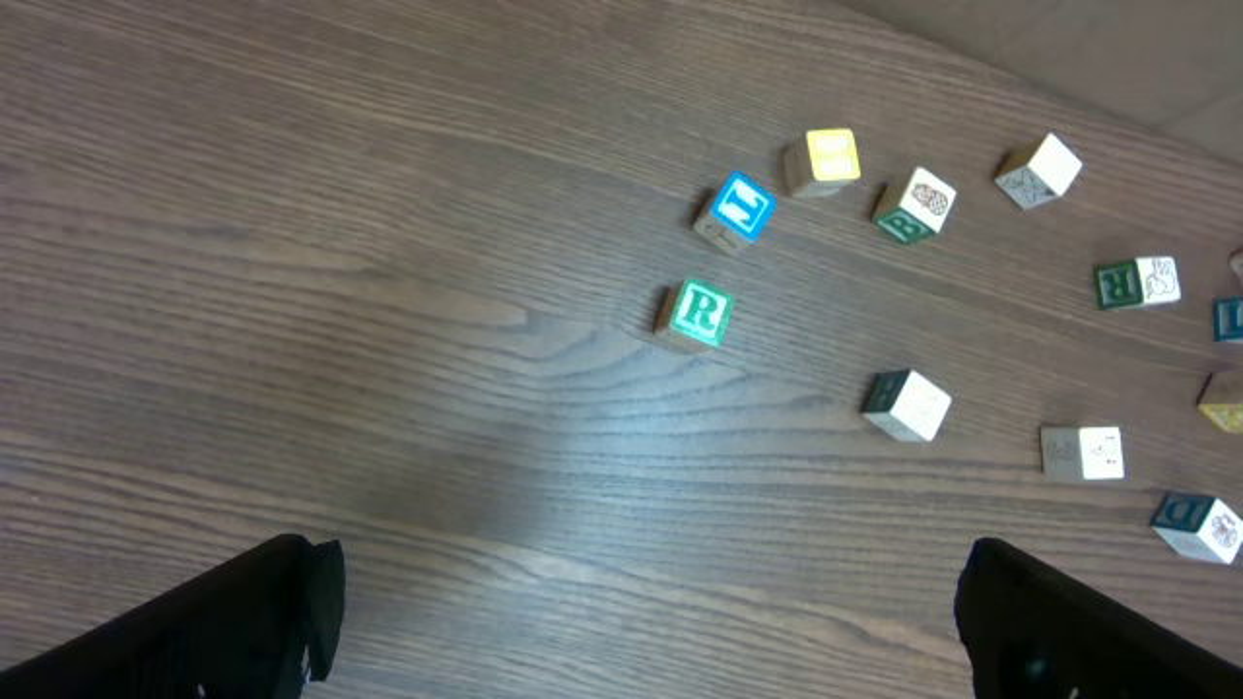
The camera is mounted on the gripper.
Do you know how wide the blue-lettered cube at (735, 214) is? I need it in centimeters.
Just about 3.2 cm.
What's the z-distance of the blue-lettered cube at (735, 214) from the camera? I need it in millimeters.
Maybe 344 mm.
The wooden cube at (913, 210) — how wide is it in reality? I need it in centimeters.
That'd be about 3.9 cm.
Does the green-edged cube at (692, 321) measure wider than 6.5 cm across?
no
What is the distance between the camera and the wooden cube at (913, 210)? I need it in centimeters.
37.0 cm.
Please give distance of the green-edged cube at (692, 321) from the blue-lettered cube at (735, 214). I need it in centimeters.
Around 6.5 cm.
